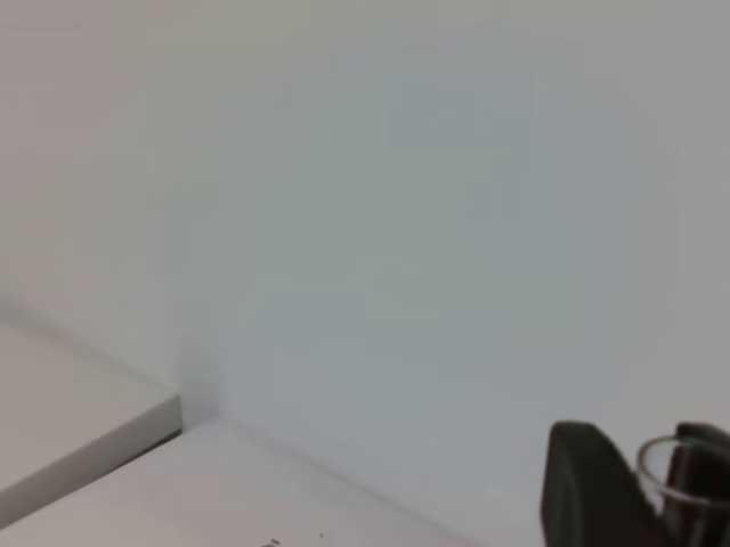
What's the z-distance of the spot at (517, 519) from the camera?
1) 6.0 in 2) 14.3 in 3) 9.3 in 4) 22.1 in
2

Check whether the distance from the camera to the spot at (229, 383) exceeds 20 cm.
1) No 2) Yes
2

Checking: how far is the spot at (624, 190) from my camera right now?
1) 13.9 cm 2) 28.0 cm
2

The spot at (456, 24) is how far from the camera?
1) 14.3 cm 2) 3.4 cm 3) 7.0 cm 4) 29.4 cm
4

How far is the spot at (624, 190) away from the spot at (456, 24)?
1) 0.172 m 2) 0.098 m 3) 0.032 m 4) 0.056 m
2

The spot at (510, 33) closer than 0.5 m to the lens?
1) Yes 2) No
1

